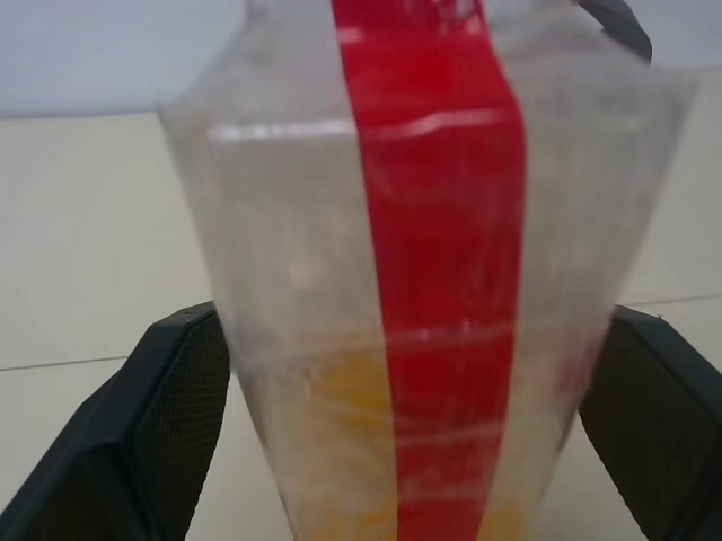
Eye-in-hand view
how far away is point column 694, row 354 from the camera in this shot It's 7cm away.
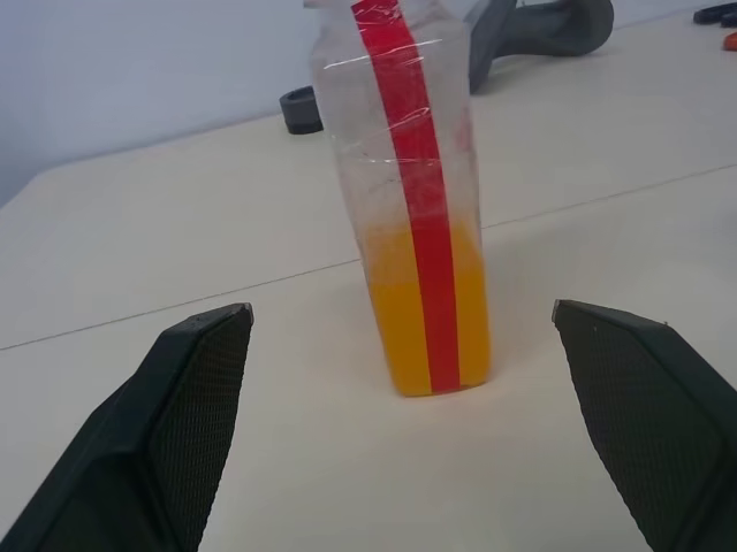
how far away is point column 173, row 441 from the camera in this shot It's 6cm away.
